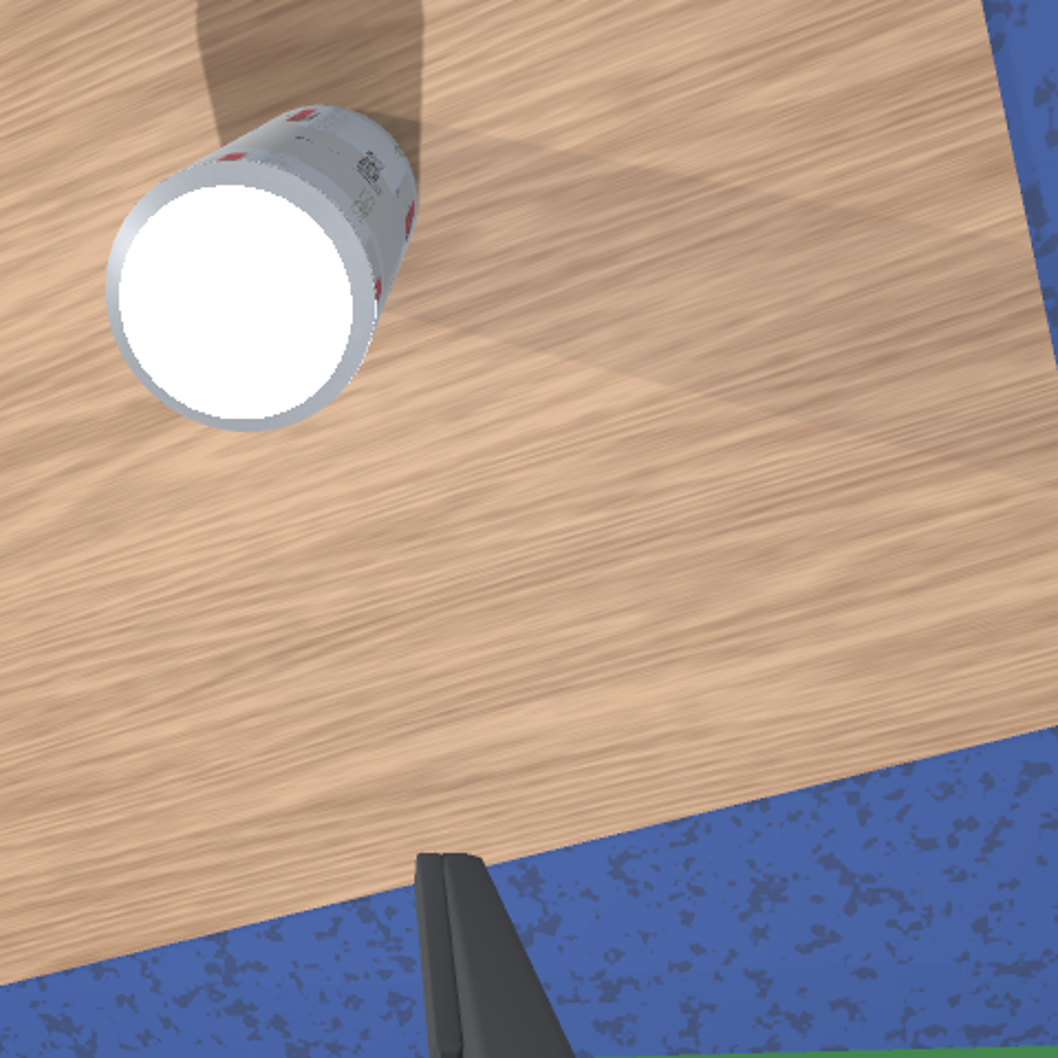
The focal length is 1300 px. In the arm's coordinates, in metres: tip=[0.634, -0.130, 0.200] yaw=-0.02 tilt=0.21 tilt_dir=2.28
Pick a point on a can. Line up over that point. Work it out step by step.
Can: at (263, 270)
Going straight down, the gripper lands at: (412, 248)
Error right in the image ≈ -0.020 m
Error up in the image ≈ 0.020 m
Image right, in the arm's axes = (cos(yaw), sin(yaw)) = (cos(-0.02), sin(-0.02)) = (1.000, -0.020)
Image up, in the arm's axes = (-sin(yaw), cos(yaw)) = (0.020, 1.000)
Move = error right × image right + error up × image up = -0.020 × (1.000, -0.020) + 0.020 × (0.020, 1.000) = (-0.020, 0.020) m
New position = tip + move = (0.634, -0.130) + (-0.020, 0.020) = (0.614, -0.110) m
Distance to move = √((-0.020)² + 0.020²) = 0.028 m
Already lined up (within 0.02 m)? 0.028 ≥ 0.02, so no
